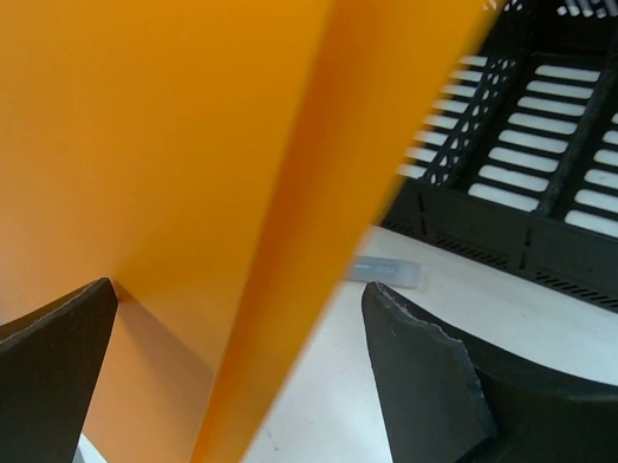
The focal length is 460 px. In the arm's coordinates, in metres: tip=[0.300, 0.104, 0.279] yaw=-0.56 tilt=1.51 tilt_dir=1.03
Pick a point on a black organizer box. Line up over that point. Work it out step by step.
Black organizer box: at (553, 223)
Where the gripper would land: (238, 290)
Error right in the image ≈ 0.156 m
Error up in the image ≈ 0.113 m
Image right, in the arm's axes = (cos(yaw), sin(yaw)) = (cos(-0.56), sin(-0.56)) = (0.847, -0.531)
Image up, in the arm's axes = (-sin(yaw), cos(yaw)) = (0.531, 0.847)
Move = error right × image right + error up × image up = 0.156 × (0.847, -0.531) + 0.113 × (0.531, 0.847) = (0.192, 0.013) m
Target = tip + move = (0.300, 0.104) + (0.192, 0.013) = (0.492, 0.117) m
Length of the move = √(0.192² + 0.013²) = 0.192 m
Lined up to begin with (within 0.02 m)? 0.192 ≥ 0.02, so no
